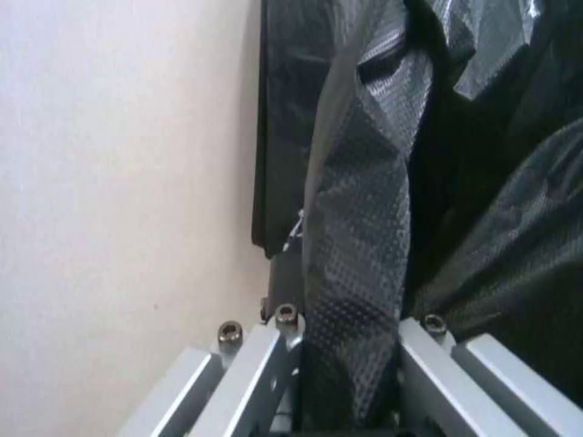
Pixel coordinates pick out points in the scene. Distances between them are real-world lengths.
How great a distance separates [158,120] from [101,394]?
0.995ft

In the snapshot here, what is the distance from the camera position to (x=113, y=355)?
40.2 centimetres

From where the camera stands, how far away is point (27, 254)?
33.1cm

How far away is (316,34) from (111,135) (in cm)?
23.9

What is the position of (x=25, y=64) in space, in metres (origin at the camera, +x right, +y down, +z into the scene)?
(-0.256, -0.114, 0.281)

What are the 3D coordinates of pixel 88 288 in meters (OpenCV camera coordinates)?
(-0.254, 0.063, 0.368)

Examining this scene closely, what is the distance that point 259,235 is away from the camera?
366 mm

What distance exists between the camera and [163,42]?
1.014 feet

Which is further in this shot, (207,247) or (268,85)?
(207,247)

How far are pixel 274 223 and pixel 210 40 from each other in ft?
0.554

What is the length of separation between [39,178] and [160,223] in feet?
0.411

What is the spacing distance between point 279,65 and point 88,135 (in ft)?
0.698

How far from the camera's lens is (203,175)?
36.8cm

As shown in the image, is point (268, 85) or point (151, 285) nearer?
point (268, 85)

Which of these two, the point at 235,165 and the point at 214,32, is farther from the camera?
the point at 235,165

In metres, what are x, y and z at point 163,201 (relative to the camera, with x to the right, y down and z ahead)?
(-0.157, -0.018, 0.362)

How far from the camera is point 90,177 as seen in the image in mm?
328

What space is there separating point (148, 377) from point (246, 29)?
37.9cm

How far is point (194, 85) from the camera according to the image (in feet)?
1.087

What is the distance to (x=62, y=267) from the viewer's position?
349 mm

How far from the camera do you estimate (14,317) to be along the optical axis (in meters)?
0.348
